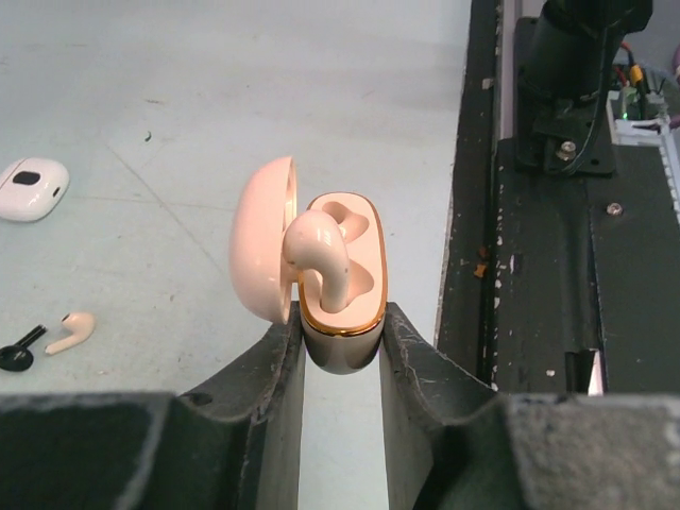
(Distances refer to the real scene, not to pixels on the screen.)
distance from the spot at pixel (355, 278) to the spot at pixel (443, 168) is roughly 24.8 cm
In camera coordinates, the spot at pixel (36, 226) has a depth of 33.8 cm.
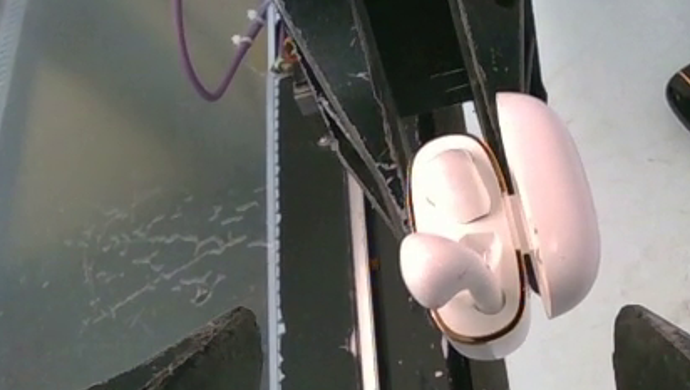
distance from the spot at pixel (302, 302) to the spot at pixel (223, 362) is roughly 37.9 cm
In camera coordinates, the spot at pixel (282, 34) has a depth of 64.9 cm.
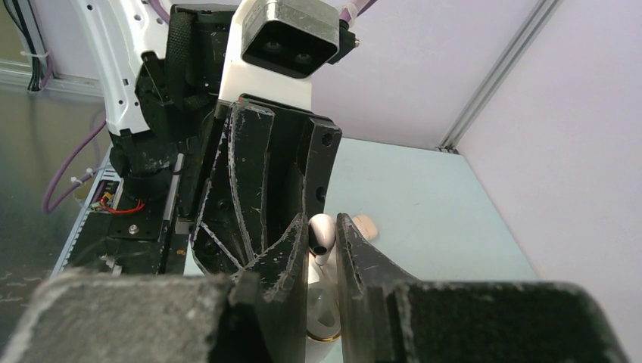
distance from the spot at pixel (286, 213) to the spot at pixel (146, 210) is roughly 42.3 cm
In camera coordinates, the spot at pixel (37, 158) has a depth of 54.5 cm.
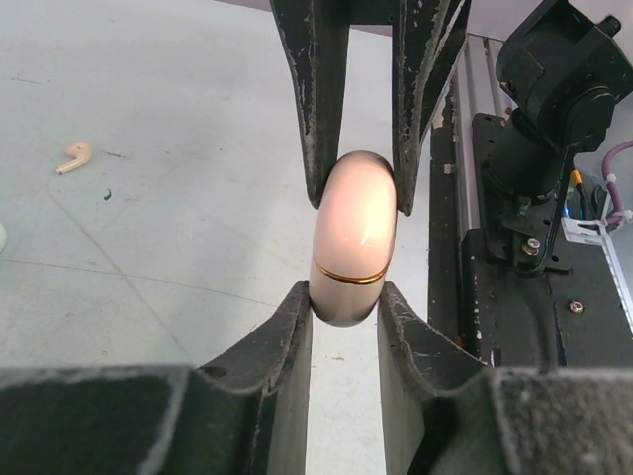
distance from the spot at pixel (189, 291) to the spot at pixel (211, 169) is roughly 12.0 cm
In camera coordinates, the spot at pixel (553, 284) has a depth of 31.0 cm.
